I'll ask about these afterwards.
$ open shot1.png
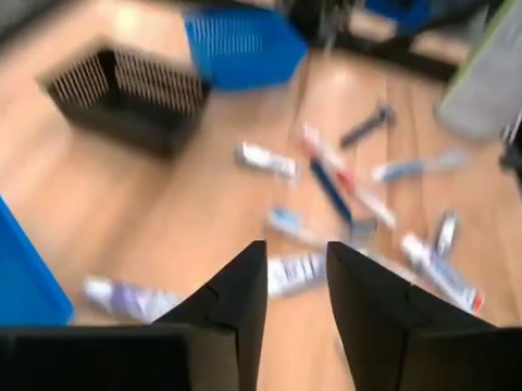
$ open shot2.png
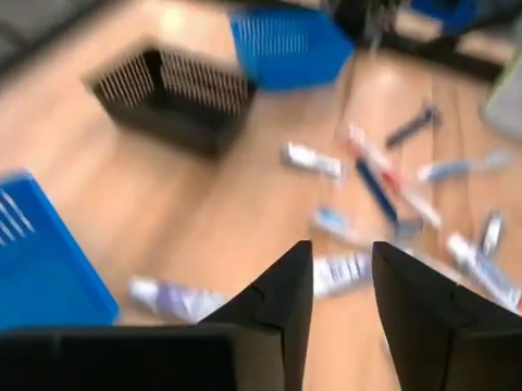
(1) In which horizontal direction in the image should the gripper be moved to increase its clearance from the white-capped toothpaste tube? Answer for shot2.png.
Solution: Right
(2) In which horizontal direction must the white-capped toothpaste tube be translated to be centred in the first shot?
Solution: Right
